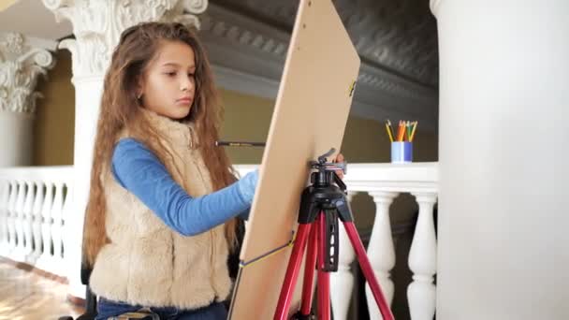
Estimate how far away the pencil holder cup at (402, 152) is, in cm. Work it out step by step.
Endpoints: (390, 152), (412, 152)
Real span ≈ 9.3 cm
Span in pixels = 412 − 390 = 22 px
Focal length ≈ 390 px
Depth = focal length × real span ÷ span in pixels = 390 × 9.3 ÷ 22 = 164.9 cm
